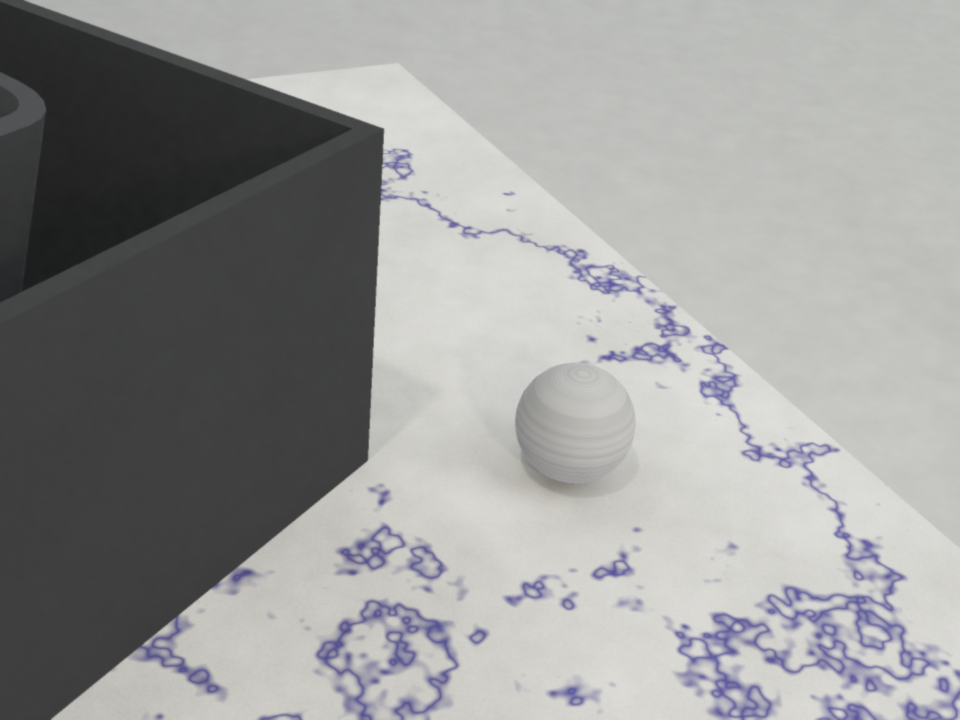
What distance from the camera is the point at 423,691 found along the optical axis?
34.5cm

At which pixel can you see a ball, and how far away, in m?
[575, 422], 0.400 m

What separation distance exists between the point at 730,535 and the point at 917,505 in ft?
4.60

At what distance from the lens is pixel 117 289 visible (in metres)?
0.29

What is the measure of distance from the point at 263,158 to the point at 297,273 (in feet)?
0.17

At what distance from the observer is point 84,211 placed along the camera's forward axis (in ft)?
1.44

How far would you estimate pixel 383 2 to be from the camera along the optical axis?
3.21 metres

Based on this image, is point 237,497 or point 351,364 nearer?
point 237,497

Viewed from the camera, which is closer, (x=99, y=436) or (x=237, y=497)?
(x=99, y=436)

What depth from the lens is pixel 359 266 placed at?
37.5 centimetres

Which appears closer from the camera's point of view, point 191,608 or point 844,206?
point 191,608

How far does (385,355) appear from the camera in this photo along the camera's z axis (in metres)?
0.48

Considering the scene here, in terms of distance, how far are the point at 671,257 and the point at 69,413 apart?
199.4 centimetres

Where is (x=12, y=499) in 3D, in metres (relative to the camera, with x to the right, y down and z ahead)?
(-0.105, 0.031, 0.284)

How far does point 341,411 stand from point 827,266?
197.5cm

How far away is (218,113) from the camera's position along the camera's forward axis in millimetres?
383

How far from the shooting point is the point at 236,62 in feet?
9.17

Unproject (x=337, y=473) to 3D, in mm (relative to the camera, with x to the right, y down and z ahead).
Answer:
(-46, 37, 410)
